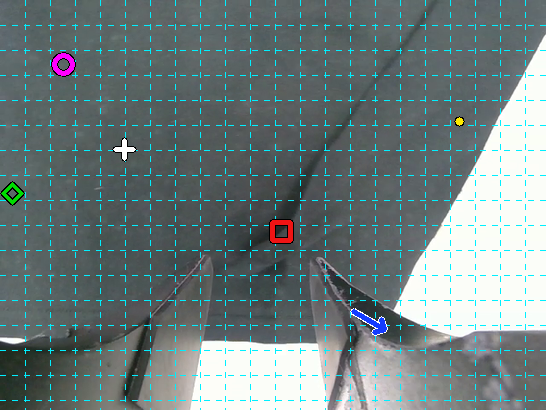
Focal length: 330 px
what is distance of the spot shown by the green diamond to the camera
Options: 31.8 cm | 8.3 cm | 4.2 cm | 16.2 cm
16.2 cm

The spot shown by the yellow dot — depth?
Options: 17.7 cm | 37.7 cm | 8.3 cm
17.7 cm

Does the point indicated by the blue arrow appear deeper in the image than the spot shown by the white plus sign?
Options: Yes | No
No

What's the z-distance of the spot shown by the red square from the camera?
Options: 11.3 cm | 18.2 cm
18.2 cm

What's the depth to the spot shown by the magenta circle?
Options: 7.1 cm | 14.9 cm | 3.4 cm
14.9 cm

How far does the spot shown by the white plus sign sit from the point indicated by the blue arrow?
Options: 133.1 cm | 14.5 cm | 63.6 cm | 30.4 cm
14.5 cm

